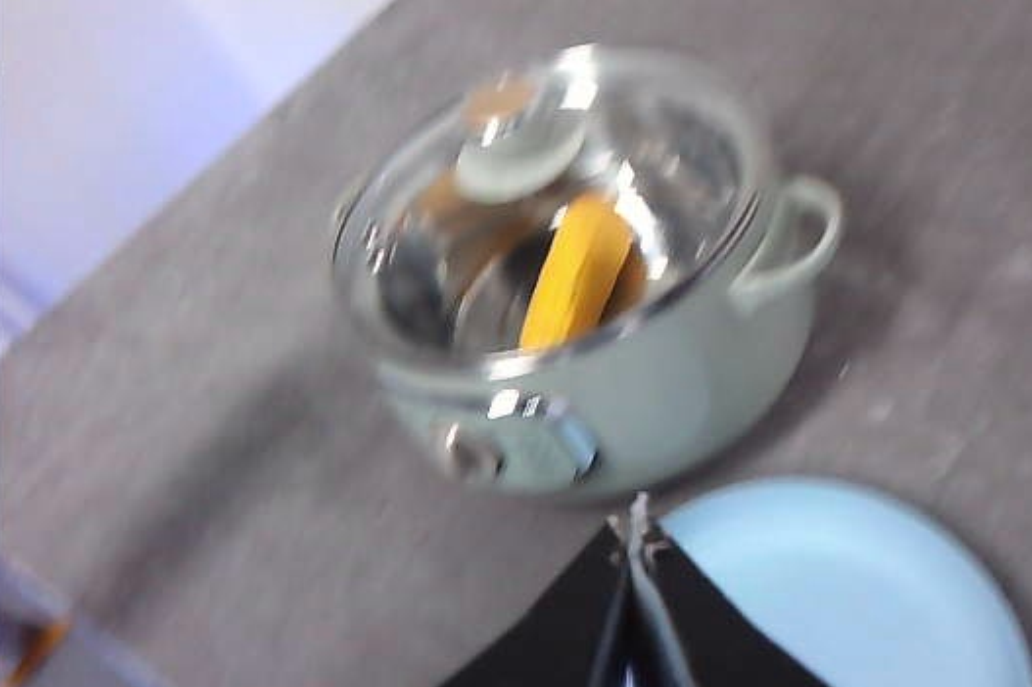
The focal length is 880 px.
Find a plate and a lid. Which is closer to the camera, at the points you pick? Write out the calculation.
Plate: at (844, 574), depth ≈ 41.9 cm
Lid: at (641, 134), depth ≈ 52.0 cm
Comparison: 41.9 < 52.0
Closer to the camera: plate
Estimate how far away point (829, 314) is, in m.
0.524
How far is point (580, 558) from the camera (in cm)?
11.4
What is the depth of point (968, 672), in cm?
37.6
